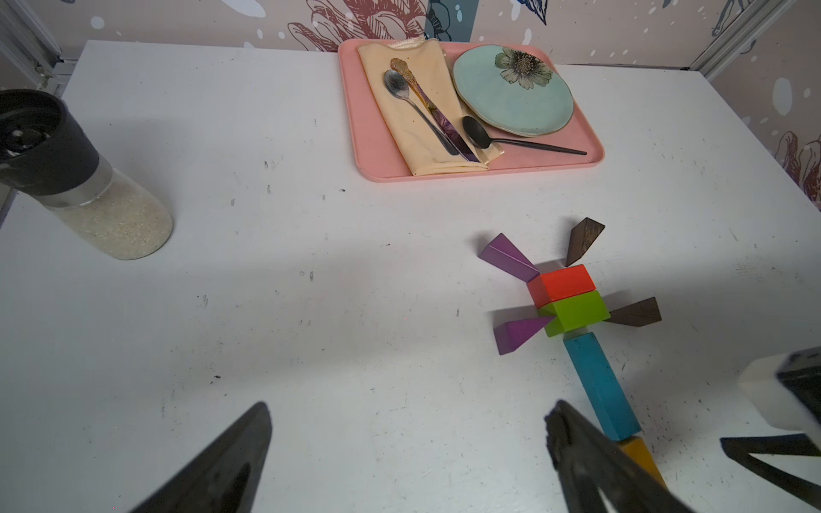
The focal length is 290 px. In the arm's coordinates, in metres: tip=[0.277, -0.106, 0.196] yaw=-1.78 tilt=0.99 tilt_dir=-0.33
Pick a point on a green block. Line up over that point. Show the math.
Green block: at (578, 311)
Spot straight below the gripper: (373, 419)
Gap right in the picture ≈ 0.206 m
Gap up in the picture ≈ 0.092 m
Picture right, in the arm's axes = (cos(yaw), sin(yaw)) = (cos(-1.78), sin(-1.78)) = (-0.208, -0.978)
Picture up, in the arm's axes = (-sin(yaw), cos(yaw)) = (0.978, -0.208)
Move = gap right × picture right + gap up × picture up = 0.206 × (-0.208, -0.978) + 0.092 × (0.978, -0.208) = (0.047, -0.221) m
Goal = tip + move = (0.277, -0.106) + (0.047, -0.221) = (0.324, -0.327) m
Length of the move = √(0.047² + (-0.221)²) = 0.226 m
Lined up before moving (within 0.02 m)? 0.226 ≥ 0.02, so no
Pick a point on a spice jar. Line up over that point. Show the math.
Spice jar: at (89, 200)
Spot straight below the gripper: (373, 419)
Gap right in the picture ≈ -0.230 m
Gap up in the picture ≈ 0.140 m
Picture right, in the arm's axes = (cos(yaw), sin(yaw)) = (cos(-1.78), sin(-1.78)) = (-0.208, -0.978)
Picture up, in the arm's axes = (-sin(yaw), cos(yaw)) = (0.978, -0.208)
Move = gap right × picture right + gap up × picture up = -0.230 × (-0.208, -0.978) + 0.140 × (0.978, -0.208) = (0.185, 0.196) m
Goal = tip + move = (0.277, -0.106) + (0.185, 0.196) = (0.462, 0.090) m
Length of the move = √(0.185² + 0.196²) = 0.270 m
Lined up before moving (within 0.02 m)? 0.270 ≥ 0.02, so no
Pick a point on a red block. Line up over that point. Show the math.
Red block: at (562, 284)
Spot straight below the gripper: (373, 419)
Gap right in the picture ≈ 0.195 m
Gap up in the picture ≈ 0.118 m
Picture right, in the arm's axes = (cos(yaw), sin(yaw)) = (cos(-1.78), sin(-1.78)) = (-0.208, -0.978)
Picture up, in the arm's axes = (-sin(yaw), cos(yaw)) = (0.978, -0.208)
Move = gap right × picture right + gap up × picture up = 0.195 × (-0.208, -0.978) + 0.118 × (0.978, -0.208) = (0.075, -0.215) m
Goal = tip + move = (0.277, -0.106) + (0.075, -0.215) = (0.352, -0.321) m
Length of the move = √(0.075² + (-0.215)²) = 0.228 m
Lined up before moving (within 0.02 m)? 0.228 ≥ 0.02, so no
